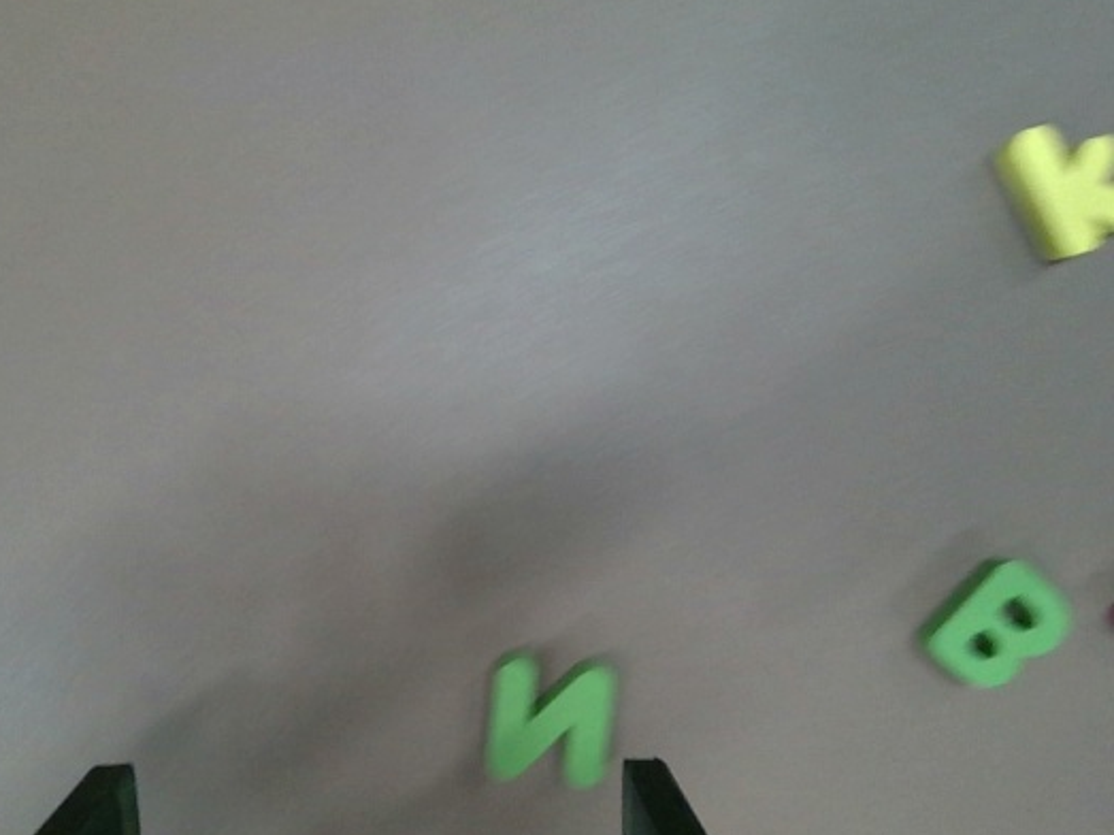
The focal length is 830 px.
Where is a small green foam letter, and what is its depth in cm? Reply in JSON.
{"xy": [576, 710], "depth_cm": 21.3}
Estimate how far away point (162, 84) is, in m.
0.21
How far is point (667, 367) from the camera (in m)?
0.21
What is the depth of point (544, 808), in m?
0.22
